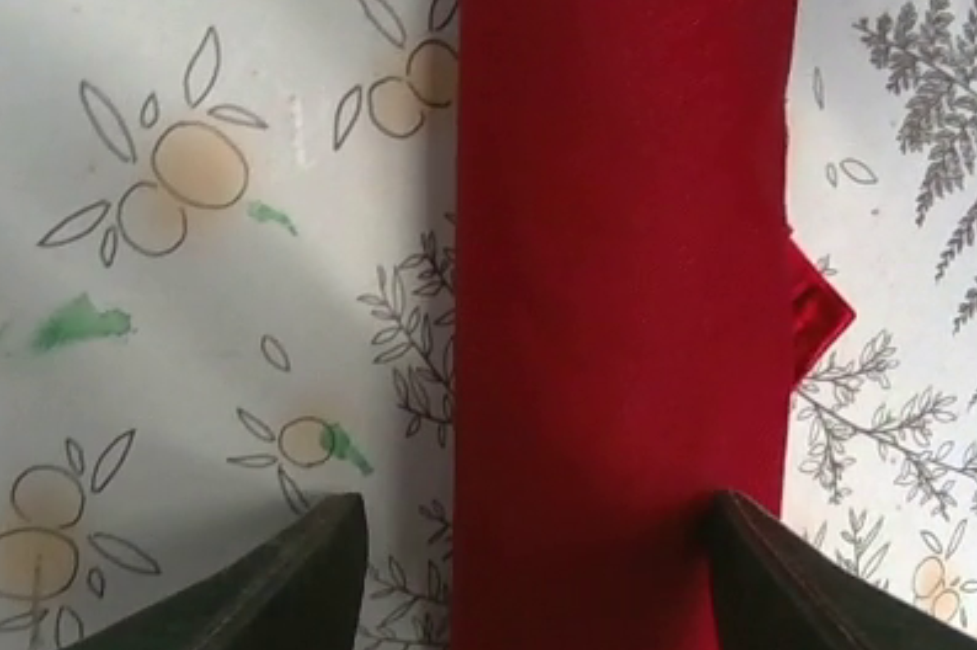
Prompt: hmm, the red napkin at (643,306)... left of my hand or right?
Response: Right.

